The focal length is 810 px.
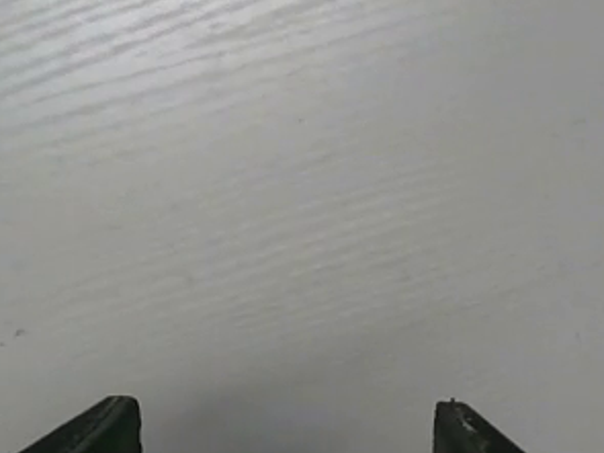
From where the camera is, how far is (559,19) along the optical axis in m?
0.265

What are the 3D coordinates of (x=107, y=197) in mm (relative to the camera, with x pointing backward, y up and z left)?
(-251, 8, 60)

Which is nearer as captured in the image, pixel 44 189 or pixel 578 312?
pixel 44 189

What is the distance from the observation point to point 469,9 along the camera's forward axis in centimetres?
26.1

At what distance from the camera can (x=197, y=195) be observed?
25.4 cm

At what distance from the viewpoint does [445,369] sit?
0.874ft

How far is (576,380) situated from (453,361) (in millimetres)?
45

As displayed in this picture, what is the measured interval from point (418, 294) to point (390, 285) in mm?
10

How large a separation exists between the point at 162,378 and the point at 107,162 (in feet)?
0.228

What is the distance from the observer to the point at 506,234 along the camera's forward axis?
0.874ft

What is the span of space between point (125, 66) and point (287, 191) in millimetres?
61

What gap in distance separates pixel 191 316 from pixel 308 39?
0.093 m

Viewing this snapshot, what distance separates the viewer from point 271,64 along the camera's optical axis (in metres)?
0.255

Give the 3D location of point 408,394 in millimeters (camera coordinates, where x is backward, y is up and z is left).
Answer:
(-265, -56, -36)

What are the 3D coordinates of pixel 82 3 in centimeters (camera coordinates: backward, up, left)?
(-24.8, 6.5, 6.5)

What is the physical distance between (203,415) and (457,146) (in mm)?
119

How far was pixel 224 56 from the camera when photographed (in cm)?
25.3

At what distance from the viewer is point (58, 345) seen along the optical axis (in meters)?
0.251

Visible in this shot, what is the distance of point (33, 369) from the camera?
0.251 m
